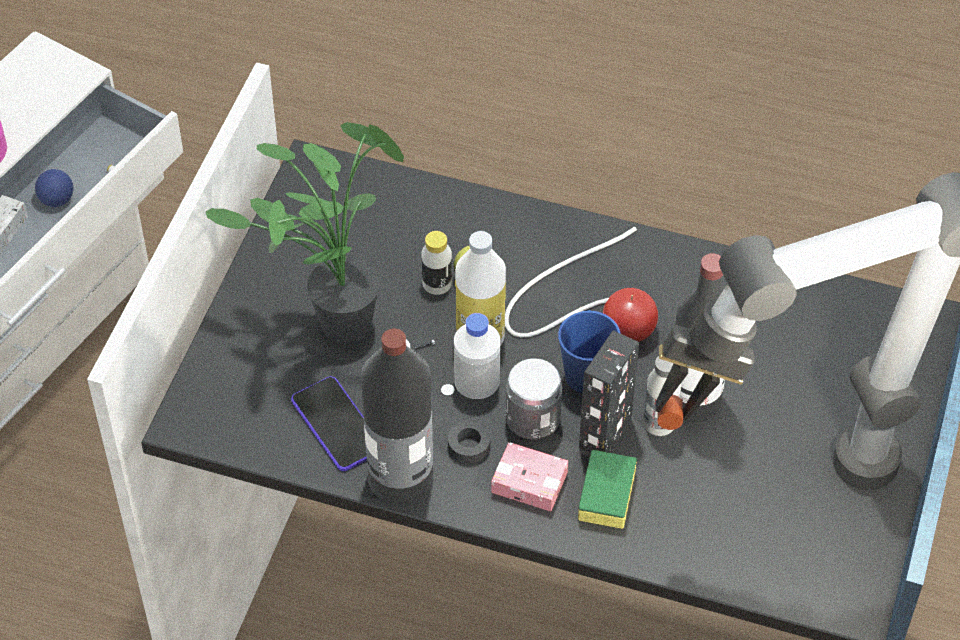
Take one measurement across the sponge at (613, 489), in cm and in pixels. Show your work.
Physical span ≈ 6.2 cm
Endpoints: (584, 484), (630, 493)
Span in pixels = sqrt((630 - 584)^2 + (493 - 484)^2) = 47 px
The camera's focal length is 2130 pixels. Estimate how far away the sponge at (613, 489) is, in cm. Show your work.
Distance from the camera = focal length * physical span / span in pixels = 2130 * 6.2 / 47 = 281.0 cm
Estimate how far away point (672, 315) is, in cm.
301.7
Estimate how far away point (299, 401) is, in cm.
291.6
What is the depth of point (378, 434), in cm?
270.5
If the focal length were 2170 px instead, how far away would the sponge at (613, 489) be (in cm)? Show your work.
Distance from the camera = focal length * physical span / span in pixels = 2170 * 6.2 / 47 = 286.3 cm
